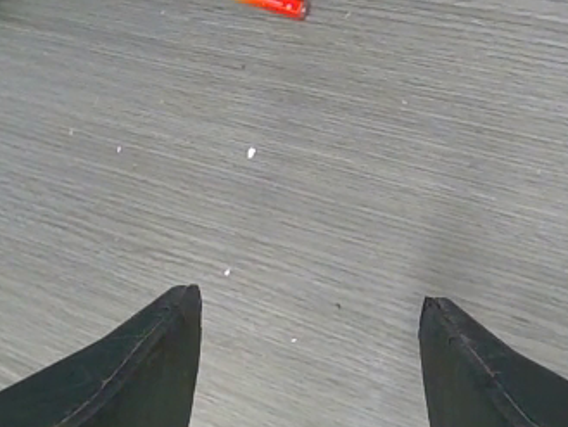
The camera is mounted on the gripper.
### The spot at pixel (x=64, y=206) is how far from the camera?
about 390 mm

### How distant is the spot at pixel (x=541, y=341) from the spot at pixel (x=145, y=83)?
about 242 mm

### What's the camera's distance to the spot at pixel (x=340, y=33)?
about 333 mm

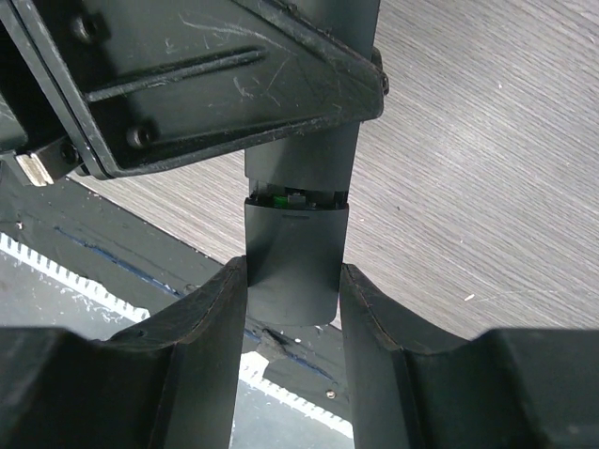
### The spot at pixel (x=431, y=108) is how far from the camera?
about 238 mm

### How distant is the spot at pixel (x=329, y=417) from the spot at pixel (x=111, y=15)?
about 413 mm

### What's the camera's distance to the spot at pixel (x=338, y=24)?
about 99 mm

